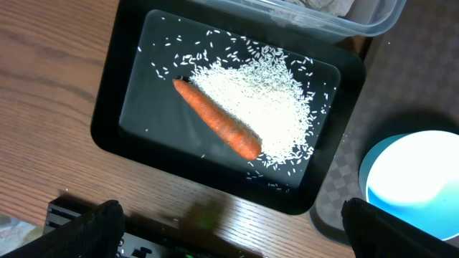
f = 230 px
[request] The carrot — how long is it?
[reply] Best guess, 13.1 cm.
[request] How much is the width of the carrot?
[reply] The carrot: about 2.4 cm.
[request] depth from camera for the black tray
[reply] I'd say 29.8 cm.
[request] how far is it the carrot at pixel (x=234, y=135) to the black tray at pixel (x=139, y=104)
[reply] Roughly 13.1 cm in a straight line.
